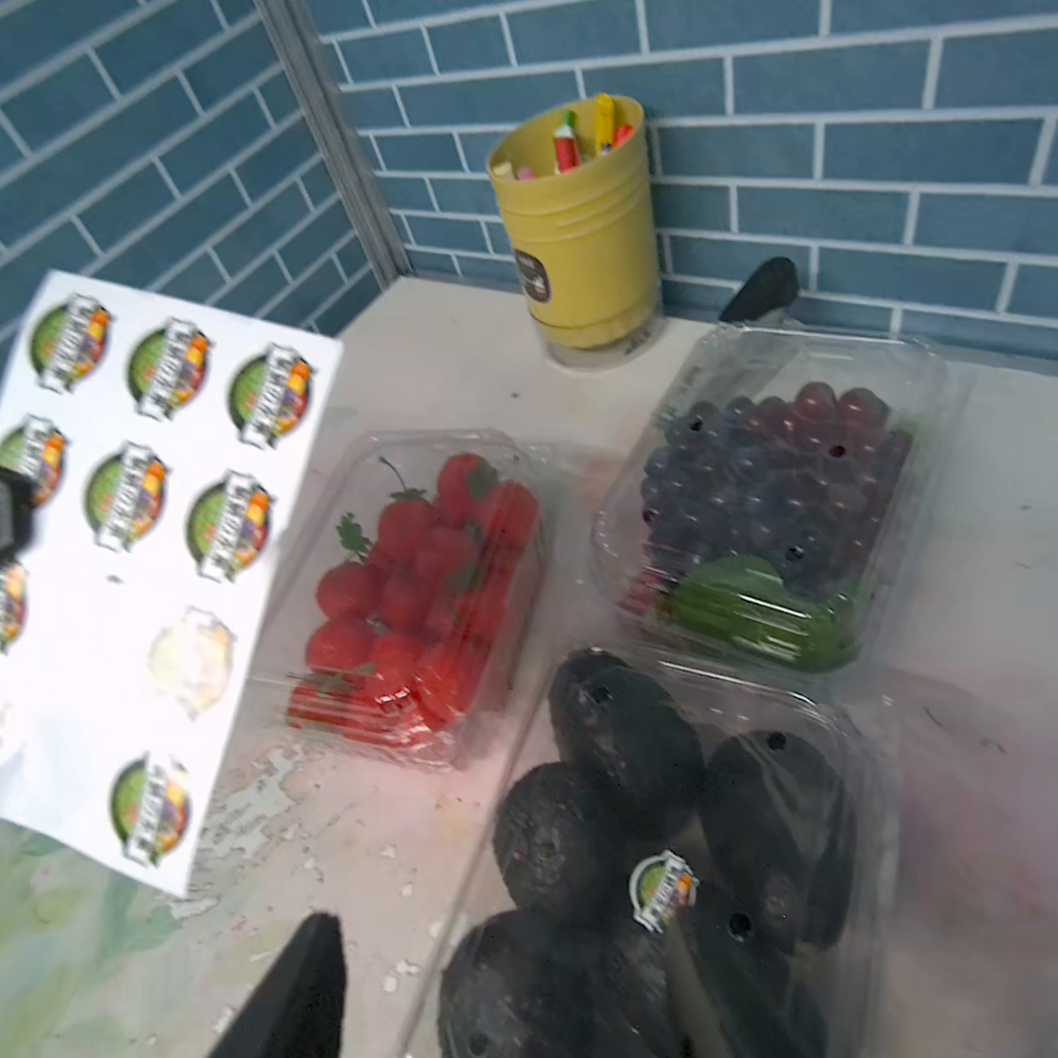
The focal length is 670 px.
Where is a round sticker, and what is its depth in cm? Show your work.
Pixel: (662, 890)
Edge pixels: (631, 917), (686, 862)
Size in the image = sqrt((686 - 631)^2 + (917 - 862)^2) = 78 px
True size ≈ 2.7 cm
Distance = focal length * true size / size in the image = 670 * 2.7 / 78 = 23.2 cm
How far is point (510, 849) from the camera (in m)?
0.270
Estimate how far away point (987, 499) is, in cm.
39.2
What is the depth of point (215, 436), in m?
0.153
